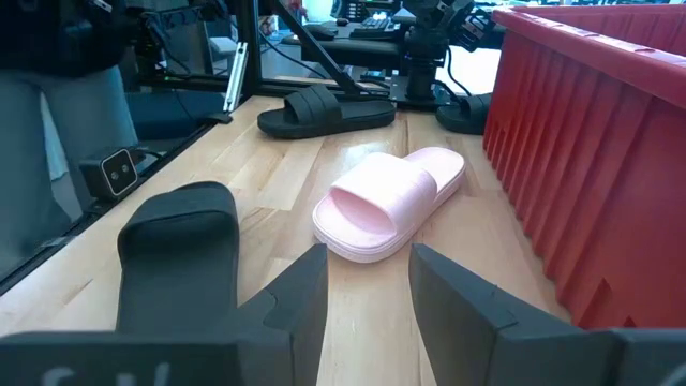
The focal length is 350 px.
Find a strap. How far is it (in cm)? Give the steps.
Pixel: (387, 181)
Opposite edges: (356, 165), (427, 211)
Size in the image = sqrt((427 - 356)^2 + (211 - 165)^2) = 85 px
Real size: about 8.9 cm
Depth = focal length * real size / size in the image = 350 * 8.9 / 85 = 36.6 cm
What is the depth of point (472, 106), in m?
0.624
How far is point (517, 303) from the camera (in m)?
0.068
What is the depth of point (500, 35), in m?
0.541
